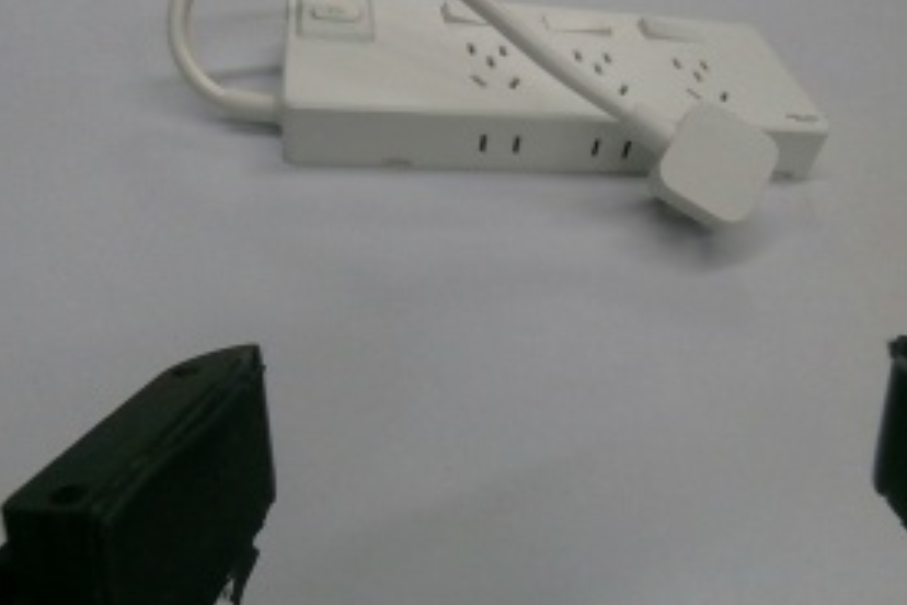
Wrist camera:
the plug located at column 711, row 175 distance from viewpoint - 24.2cm
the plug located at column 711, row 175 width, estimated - 3.5cm
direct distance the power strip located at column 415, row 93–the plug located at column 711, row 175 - 10.8cm
